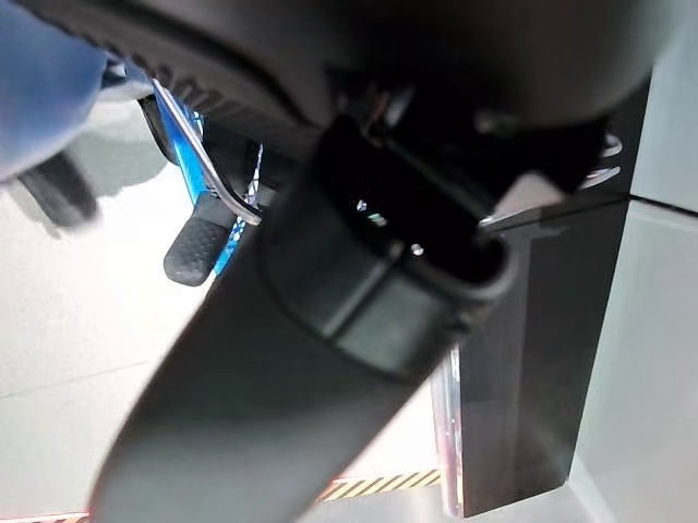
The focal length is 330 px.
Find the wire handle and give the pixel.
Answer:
[201, 151]

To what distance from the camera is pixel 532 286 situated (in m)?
0.486
